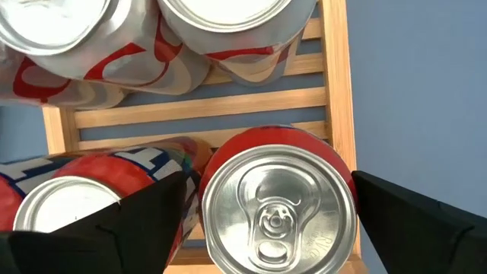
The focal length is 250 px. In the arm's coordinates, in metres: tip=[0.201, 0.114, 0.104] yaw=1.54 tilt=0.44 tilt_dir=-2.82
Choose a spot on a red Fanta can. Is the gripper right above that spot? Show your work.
Red Fanta can: at (278, 213)
Spot straight below the gripper: (268, 182)
Error right in the picture ≈ 0.004 m
Error up in the picture ≈ -0.010 m
Picture right, in the arm's axes = (cos(yaw), sin(yaw)) = (cos(1.54), sin(1.54)) = (0.031, 1.000)
Picture up, in the arm's axes = (-sin(yaw), cos(yaw)) = (-1.000, 0.031)
Move = error right * picture right + error up * picture up = 0.004 * (0.031, 1.000) + (-0.010) * (-1.000, 0.031) = (0.010, 0.004) m
Target = tip + move = (0.201, 0.114) + (0.010, 0.004) = (0.211, 0.118) m
Distance to move = sqrt(0.010^2 + 0.004^2) = 0.011 m
Lined up (within 0.02 m)? 0.011 < 0.02, so yes
